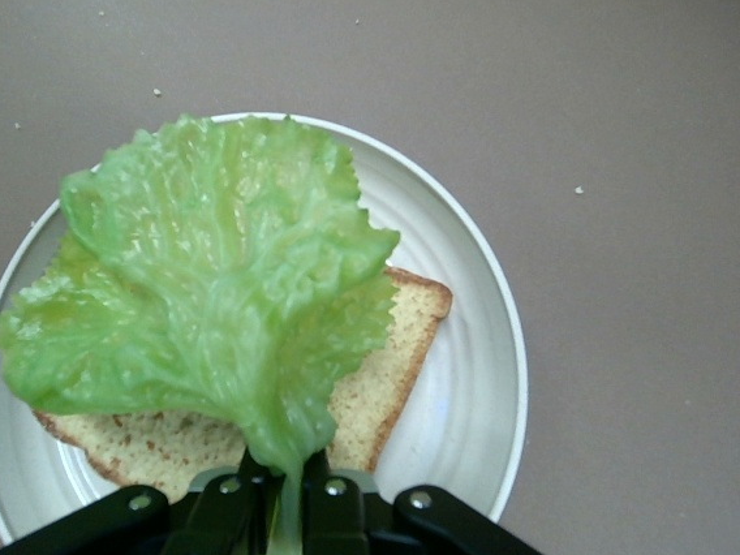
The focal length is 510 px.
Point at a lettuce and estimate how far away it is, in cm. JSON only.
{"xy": [214, 284], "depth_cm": 12.0}
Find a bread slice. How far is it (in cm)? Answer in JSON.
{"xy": [159, 448], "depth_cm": 17.6}
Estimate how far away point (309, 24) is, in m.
0.239
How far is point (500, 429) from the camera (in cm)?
17.5
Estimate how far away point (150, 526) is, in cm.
10.8
